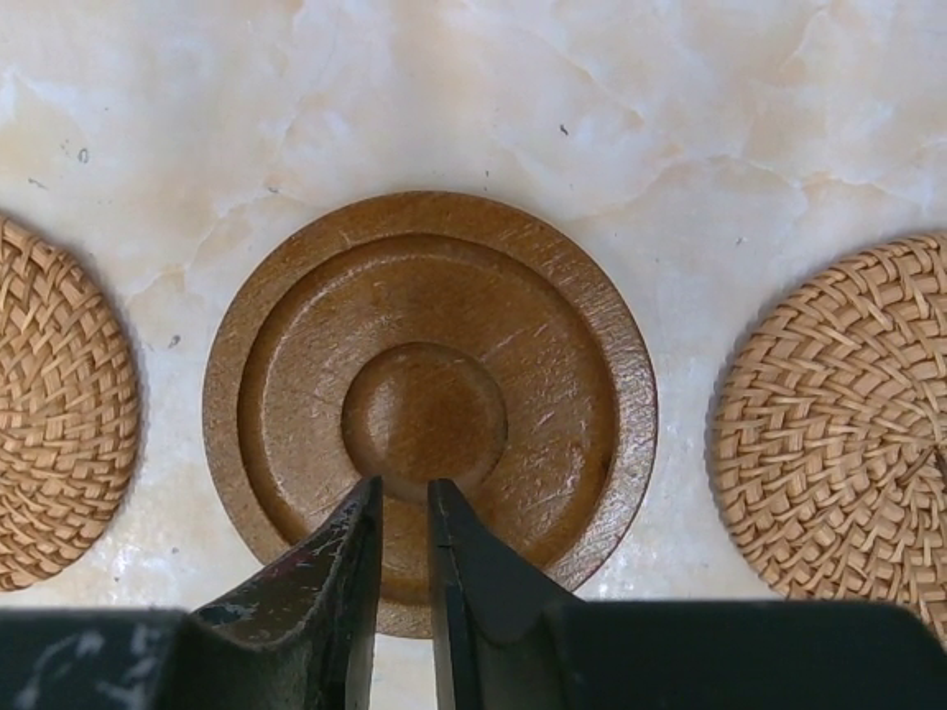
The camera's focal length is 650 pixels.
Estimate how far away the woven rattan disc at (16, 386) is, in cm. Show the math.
Actual size ≈ 9.8 cm
Edge pixels: (16, 225), (16, 587)
Size in the image = 587 - 225 = 362 px
Distance from the camera = focal length * actual size / size in the image = 650 * 9.8 / 362 = 17.6 cm
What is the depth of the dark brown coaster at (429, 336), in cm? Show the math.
Actual size ≈ 10.9 cm
Edge pixels: (214, 478), (640, 338)
Size in the image = sqrt((640 - 214)^2 + (478 - 338)^2) = 448 px
Distance from the camera = focal length * actual size / size in the image = 650 * 10.9 / 448 = 15.8 cm
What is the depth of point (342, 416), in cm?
16.0
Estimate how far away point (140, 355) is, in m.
0.167
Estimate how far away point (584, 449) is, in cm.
15.5
